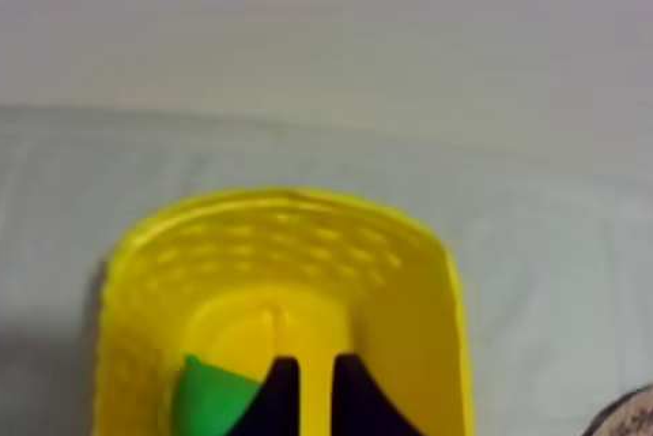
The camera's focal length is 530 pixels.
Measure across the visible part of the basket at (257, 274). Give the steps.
Real span: about 19.2 cm
Opposite edges: (98, 352), (466, 346)
Span in the image = sqrt((466 - 98)^2 + (352 - 346)^2) = 368 px
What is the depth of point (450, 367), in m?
0.271
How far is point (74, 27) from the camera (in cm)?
34.6
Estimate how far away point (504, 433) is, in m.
0.365
